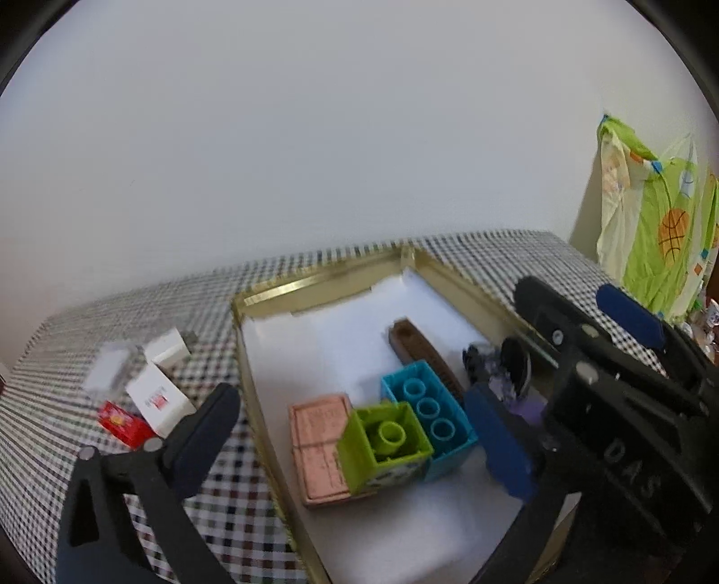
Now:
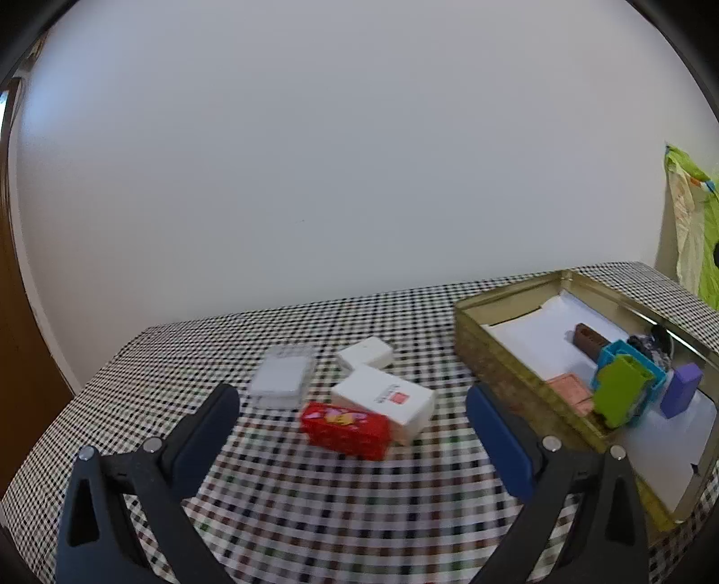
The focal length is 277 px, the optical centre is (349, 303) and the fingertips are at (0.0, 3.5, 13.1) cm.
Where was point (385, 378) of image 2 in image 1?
[159, 379]
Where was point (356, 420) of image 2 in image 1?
[124, 423]
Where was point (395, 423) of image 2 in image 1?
[149, 429]
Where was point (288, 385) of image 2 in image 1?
[104, 382]
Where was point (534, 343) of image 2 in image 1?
[339, 340]
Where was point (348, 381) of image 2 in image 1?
[136, 380]
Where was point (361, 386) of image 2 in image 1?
[142, 385]
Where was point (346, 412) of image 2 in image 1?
[121, 413]
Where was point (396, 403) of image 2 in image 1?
[156, 407]
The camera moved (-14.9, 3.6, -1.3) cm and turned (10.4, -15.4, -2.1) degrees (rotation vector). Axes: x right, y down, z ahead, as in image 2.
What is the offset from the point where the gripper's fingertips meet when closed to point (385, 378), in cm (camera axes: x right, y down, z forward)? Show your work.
Match in image 1: (159, 379)
Lens distortion: too large to triangulate
Estimated depth: about 23.8 cm
Right of the camera: about 3.2 cm
Down from the camera: about 6.7 cm
From the fingertips = (right, down, depth) - fingertips = (3.2, 6.7, 23.8) - (0.0, 3.5, 13.1) = (3.2, 3.2, 10.7) cm
Would the fingertips close on that exact spot? no
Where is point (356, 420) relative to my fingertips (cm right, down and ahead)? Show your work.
Match in image 1: (124, 423)
Lens distortion: too large to triangulate
Estimated depth: about 19.1 cm
Right of the camera: about 0.5 cm
Down from the camera: about 8.7 cm
From the fingertips = (right, down, depth) - fingertips = (0.5, 8.7, 19.1) - (0.0, 3.5, 13.1) = (0.5, 5.2, 6.0) cm
Would the fingertips close on that exact spot? no
